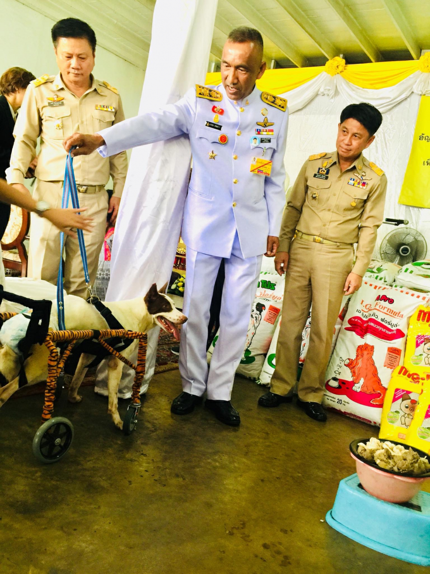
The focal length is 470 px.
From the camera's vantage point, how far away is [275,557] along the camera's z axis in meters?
1.46

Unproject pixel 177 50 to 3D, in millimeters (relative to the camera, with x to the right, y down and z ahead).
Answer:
(-182, -1158, 2328)

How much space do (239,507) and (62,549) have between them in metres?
0.65

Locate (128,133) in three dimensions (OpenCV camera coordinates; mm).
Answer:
(-388, -685, 2121)

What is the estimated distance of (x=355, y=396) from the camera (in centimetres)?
297

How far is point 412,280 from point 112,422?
2173mm

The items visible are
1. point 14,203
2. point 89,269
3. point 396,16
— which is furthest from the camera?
point 396,16

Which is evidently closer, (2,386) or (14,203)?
(14,203)

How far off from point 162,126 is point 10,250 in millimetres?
2558

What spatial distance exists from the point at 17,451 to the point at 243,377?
194cm

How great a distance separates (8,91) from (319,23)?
443 centimetres

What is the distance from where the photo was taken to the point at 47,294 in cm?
200

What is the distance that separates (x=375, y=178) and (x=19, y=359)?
2.18 meters

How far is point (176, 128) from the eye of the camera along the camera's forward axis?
2.27 metres

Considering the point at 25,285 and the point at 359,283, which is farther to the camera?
the point at 359,283

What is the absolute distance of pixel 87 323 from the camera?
76.8 inches

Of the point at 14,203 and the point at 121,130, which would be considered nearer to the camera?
the point at 14,203

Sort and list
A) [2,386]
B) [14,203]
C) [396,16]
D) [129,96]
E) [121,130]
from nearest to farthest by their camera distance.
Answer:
[14,203] → [2,386] → [121,130] → [396,16] → [129,96]

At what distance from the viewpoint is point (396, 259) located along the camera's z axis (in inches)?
188

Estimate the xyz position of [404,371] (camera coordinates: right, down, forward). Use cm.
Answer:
(114, 50, 285)

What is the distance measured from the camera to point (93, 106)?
244 centimetres

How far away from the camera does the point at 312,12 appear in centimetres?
568

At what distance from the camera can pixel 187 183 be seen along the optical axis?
7.97ft
